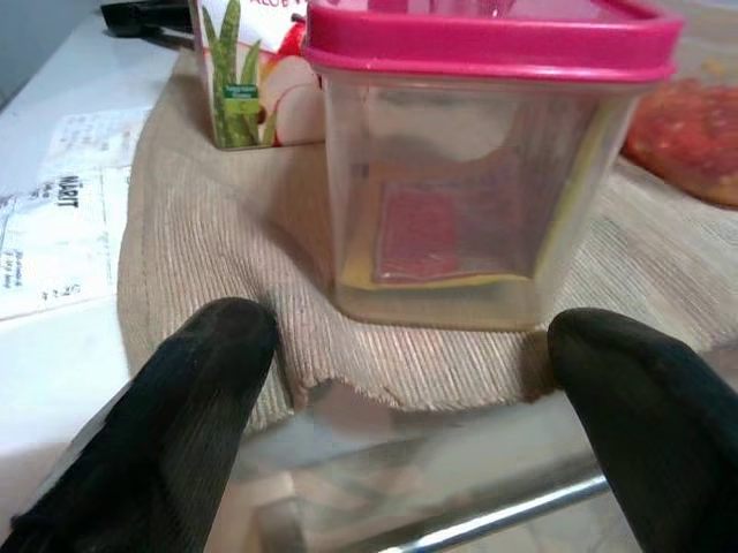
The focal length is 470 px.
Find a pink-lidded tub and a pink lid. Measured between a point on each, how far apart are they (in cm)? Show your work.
Pink-lidded tub: pixel (526, 91), depth ≈ 7.8 cm
Pink lid: pixel (597, 40), depth ≈ 7.2 cm
Offset in the image plane ≈ 1.1 cm
Depth offset = 7.8 − 7.2 = 0.6 cm
Straight-line distance = √(offset in the image plane² + depth offset²) = √(1.1² + 0.6²) = 1.3 cm
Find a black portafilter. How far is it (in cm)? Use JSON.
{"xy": [182, 414], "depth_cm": 6.2}
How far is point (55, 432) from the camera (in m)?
0.10
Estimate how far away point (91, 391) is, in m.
0.10
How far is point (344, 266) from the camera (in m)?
0.10
